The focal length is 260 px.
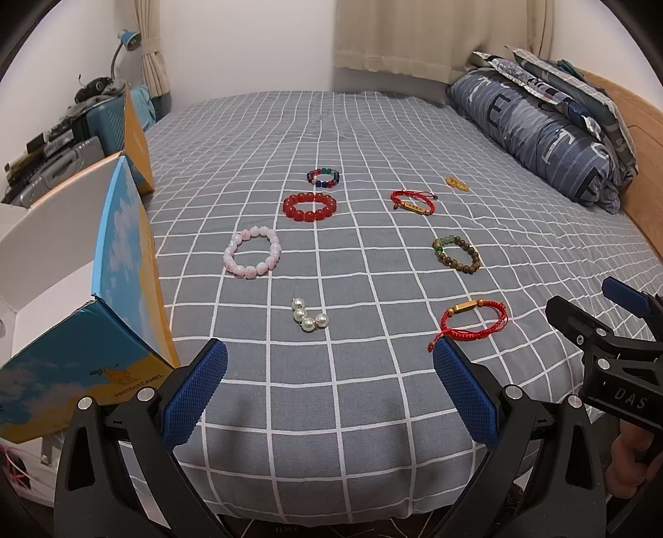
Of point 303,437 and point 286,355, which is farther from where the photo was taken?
point 286,355

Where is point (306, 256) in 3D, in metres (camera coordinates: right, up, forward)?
(-0.025, 0.016, 0.273)

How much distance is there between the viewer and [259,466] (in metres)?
0.130

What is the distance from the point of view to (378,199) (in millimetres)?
363

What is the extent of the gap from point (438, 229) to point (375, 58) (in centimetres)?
100.4

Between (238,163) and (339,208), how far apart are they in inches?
11.07

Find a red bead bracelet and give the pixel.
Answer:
[310,206]

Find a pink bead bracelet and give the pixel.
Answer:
[251,252]

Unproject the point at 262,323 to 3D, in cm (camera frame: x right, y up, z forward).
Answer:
(-5.7, -4.5, 21.2)

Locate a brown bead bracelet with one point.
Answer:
(457, 255)

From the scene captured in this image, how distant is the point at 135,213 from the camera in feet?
0.698

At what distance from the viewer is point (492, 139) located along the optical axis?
80.6 centimetres

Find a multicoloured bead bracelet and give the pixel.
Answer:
(323,177)

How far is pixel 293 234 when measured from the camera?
11.63 inches

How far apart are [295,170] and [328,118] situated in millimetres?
501

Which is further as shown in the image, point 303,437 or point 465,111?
point 465,111

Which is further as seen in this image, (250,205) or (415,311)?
(250,205)

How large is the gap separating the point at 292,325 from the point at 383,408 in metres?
0.101

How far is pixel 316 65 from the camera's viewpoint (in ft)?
2.938

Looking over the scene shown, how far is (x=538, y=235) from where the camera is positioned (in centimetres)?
33.0

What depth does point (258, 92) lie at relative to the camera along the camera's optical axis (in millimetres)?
948
